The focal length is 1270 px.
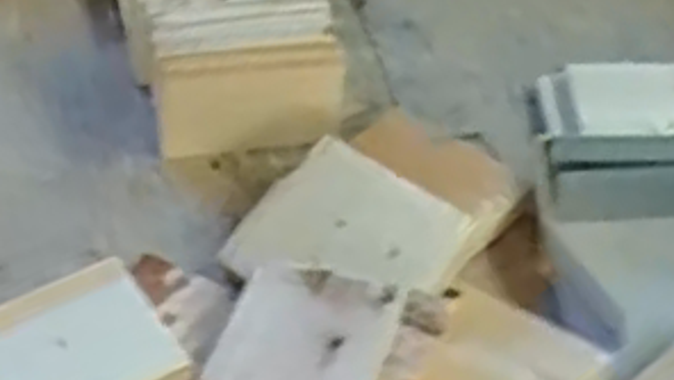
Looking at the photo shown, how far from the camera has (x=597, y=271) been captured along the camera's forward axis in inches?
23.52

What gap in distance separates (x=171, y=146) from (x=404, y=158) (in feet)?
0.386

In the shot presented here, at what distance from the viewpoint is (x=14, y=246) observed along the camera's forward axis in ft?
1.954

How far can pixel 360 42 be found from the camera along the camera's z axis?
2.346 feet

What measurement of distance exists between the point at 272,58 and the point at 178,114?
0.177 ft

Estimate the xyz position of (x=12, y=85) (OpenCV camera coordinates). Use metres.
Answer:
(-0.174, -0.056, 0.669)

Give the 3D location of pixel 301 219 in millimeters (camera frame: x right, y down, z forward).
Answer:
(-16, 13, 579)

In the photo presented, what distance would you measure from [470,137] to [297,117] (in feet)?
0.308

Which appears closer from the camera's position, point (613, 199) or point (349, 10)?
point (613, 199)

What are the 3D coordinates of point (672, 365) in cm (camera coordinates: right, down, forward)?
(13.8, 7.2, 54.9)

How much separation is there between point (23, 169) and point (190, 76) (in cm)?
9.6

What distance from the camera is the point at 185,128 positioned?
2.065 ft

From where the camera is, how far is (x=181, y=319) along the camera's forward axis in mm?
563

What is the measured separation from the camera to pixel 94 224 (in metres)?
0.605

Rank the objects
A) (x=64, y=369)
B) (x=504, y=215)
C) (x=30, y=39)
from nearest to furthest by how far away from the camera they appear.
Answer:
(x=64, y=369), (x=504, y=215), (x=30, y=39)

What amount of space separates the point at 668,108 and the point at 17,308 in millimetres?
343

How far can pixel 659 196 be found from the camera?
636 millimetres

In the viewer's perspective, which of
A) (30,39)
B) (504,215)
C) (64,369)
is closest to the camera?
(64,369)

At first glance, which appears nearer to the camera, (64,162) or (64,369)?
(64,369)

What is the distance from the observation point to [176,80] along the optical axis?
62.2cm

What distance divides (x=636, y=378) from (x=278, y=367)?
0.496ft

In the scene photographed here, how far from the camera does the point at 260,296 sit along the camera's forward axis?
1.793ft

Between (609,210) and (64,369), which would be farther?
(609,210)
